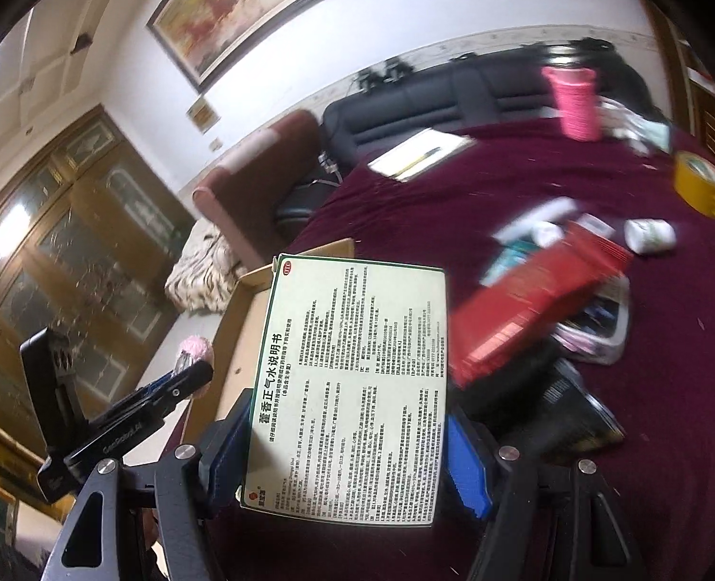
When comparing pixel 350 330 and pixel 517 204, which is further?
pixel 517 204

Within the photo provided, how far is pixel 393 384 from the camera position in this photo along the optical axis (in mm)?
98

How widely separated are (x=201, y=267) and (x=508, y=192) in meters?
2.231

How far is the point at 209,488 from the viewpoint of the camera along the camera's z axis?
61 millimetres

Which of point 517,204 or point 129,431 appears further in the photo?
point 517,204

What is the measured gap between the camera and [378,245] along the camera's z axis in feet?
1.405

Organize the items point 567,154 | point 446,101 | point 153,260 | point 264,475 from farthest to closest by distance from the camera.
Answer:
point 153,260 > point 446,101 > point 567,154 > point 264,475

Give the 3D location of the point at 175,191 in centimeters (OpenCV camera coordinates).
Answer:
(-210.0, -120.3, 281.2)

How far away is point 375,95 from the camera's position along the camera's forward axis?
1.352 metres

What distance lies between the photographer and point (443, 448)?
9.0 centimetres

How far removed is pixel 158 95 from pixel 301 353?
3.142 meters

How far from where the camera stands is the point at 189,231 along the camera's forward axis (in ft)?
9.785

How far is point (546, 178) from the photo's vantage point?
0.359 meters

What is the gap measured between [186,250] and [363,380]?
9.494 feet

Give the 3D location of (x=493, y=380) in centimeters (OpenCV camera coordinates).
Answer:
(9.9, 6.3, 18.8)

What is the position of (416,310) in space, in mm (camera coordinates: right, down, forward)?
(22, 8, 111)

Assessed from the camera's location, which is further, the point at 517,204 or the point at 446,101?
the point at 446,101

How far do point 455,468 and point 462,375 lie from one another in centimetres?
12.6

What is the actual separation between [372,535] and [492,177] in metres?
0.501

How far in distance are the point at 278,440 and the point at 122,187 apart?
3.503 meters

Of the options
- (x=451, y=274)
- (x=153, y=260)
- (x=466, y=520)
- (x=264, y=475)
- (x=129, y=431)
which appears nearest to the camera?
(x=264, y=475)

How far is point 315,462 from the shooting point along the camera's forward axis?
3.40 inches

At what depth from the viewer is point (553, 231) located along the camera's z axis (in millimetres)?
240
